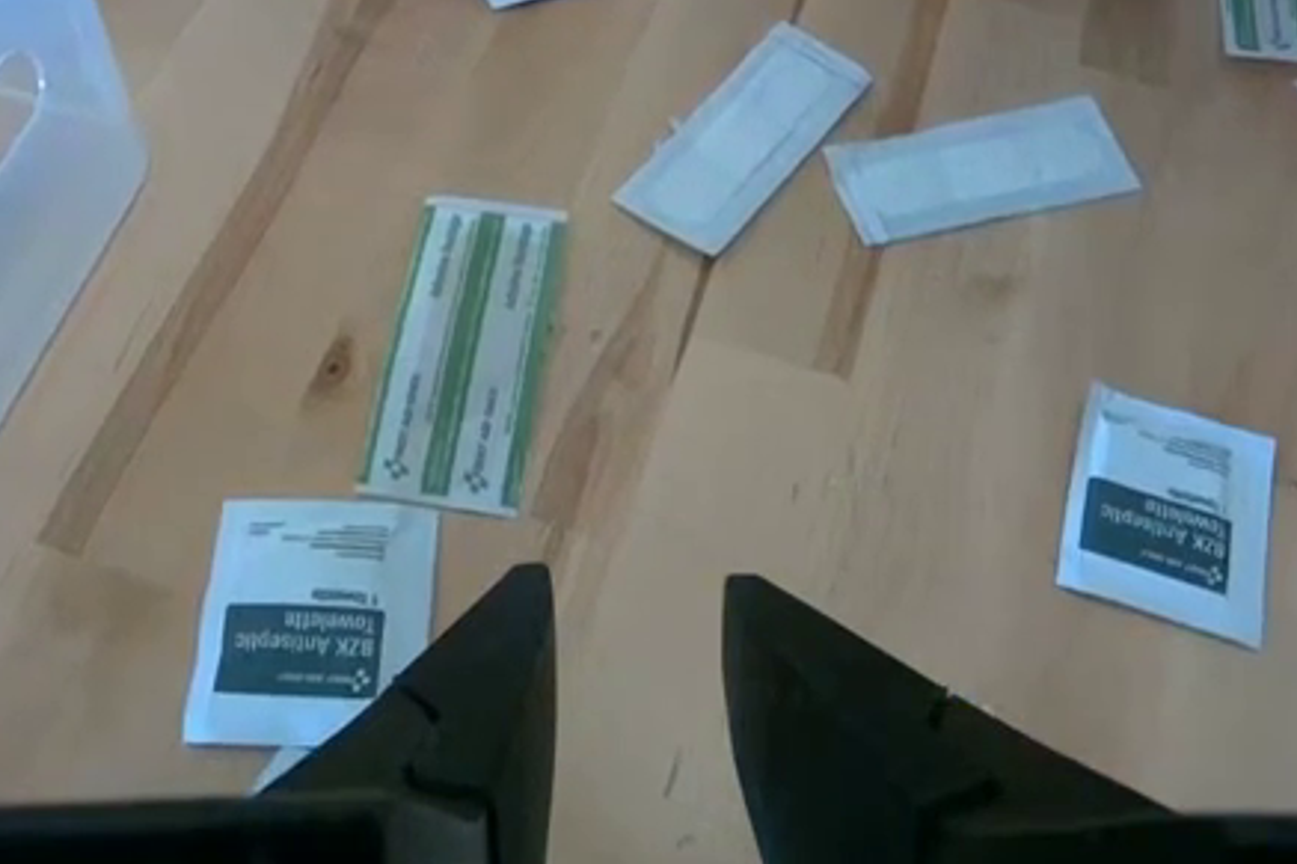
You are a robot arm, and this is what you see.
(1) Range to the square white antiseptic towelette packet at (322, 589)? Give it in inches. Answer in JSON.
Solution: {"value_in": 8.8}
(2) Would a 4 inches slot accommodate the small white packet at (1170, 476) widthwise? Answer in JSON.
Solution: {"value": true}
(3) If I drew a straight line from the small white packet at (1170, 476) to the square white antiseptic towelette packet at (322, 589), how long would it be? Give it in inches. Answer in JSON.
Solution: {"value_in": 8.4}
(4) What is the depth value of the small white packet at (1170, 476)? Give it in inches. Answer in JSON.
Solution: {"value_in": 9.6}
